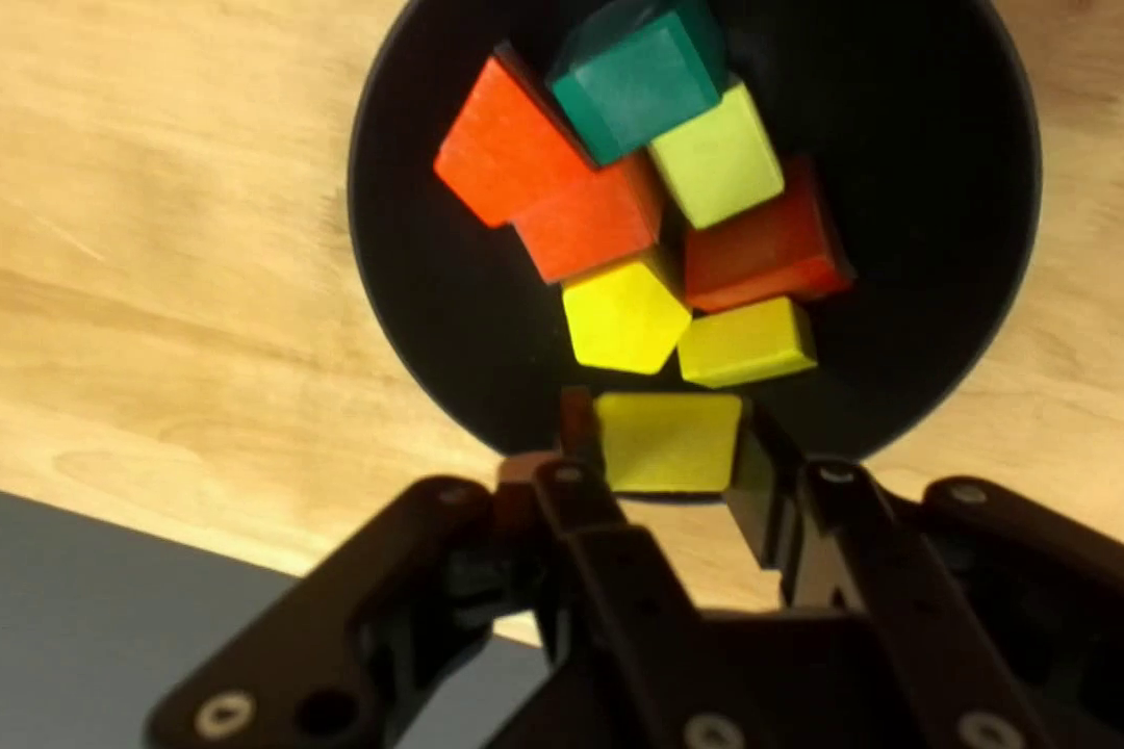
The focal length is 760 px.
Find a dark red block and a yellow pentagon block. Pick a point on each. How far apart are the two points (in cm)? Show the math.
Dark red block: at (766, 244), depth ≈ 21.8 cm
Yellow pentagon block: at (626, 317), depth ≈ 23.4 cm
Offset across the image ≈ 4.3 cm
Depth offset = 23.4 − 21.8 = 1.6 cm
Total distance = √(offset across the image² + depth offset²) = √(4.3² + 1.6²) = 4.6 cm
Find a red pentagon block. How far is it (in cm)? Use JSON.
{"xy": [510, 151], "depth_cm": 20.5}
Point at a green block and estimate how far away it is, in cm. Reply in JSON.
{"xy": [641, 88], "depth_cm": 19.3}
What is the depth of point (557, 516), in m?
0.11
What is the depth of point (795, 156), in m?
0.23
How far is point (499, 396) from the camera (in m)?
0.25
